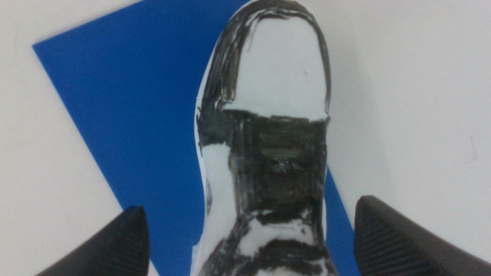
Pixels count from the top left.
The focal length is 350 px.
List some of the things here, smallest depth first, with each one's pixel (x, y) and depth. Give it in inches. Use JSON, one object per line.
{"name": "black and white shoe", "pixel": [262, 118], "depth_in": 4.5}
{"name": "blue sheet", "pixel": [128, 79], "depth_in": 5.9}

